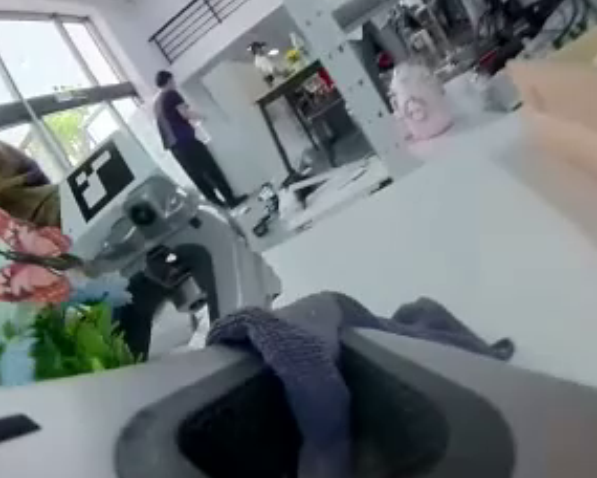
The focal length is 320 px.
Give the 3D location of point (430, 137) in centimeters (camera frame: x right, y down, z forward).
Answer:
(29.2, -21.8, 63.4)

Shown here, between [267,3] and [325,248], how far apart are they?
23.301 feet

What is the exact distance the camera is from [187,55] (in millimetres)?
6239

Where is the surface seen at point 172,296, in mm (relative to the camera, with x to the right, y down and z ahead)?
(-103, 49, 259)

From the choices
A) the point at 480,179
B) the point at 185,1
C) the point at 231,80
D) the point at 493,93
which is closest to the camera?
the point at 480,179

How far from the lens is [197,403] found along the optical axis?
0.073 meters

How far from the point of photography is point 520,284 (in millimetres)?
160

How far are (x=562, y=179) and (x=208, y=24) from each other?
7721mm

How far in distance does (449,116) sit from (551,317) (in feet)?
1.972

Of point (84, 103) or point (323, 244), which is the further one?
point (84, 103)

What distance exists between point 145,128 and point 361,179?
4.450 metres

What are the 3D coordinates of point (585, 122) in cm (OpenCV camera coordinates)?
(17.2, -6.2, 13.7)

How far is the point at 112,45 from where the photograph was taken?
5.129 meters

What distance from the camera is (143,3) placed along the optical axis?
18.126 ft

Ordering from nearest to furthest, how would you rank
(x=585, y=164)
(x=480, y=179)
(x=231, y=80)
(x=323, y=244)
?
1. (x=585, y=164)
2. (x=480, y=179)
3. (x=323, y=244)
4. (x=231, y=80)

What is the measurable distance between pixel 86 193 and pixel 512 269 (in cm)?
29.9

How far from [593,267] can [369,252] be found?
18.3 cm

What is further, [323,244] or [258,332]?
[323,244]

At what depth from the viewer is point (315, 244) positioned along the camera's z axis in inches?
14.68

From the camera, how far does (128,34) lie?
18.019 ft

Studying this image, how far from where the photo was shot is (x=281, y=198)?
6.924ft

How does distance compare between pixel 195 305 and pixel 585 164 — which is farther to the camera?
pixel 195 305

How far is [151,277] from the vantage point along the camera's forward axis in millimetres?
237
